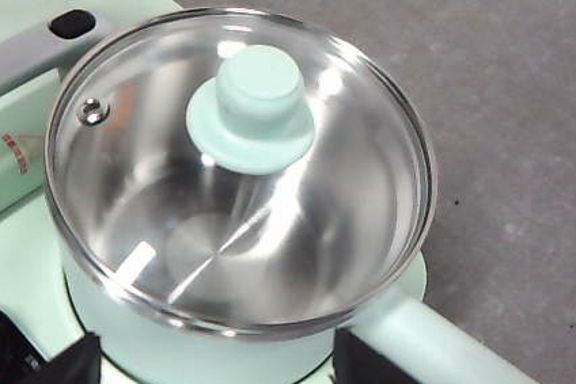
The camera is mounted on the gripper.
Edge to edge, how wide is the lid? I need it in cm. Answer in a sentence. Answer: Edge to edge, the lid spans 15.3 cm.
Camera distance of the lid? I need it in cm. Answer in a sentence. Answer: The distance between the lens and the lid is 22.1 cm.
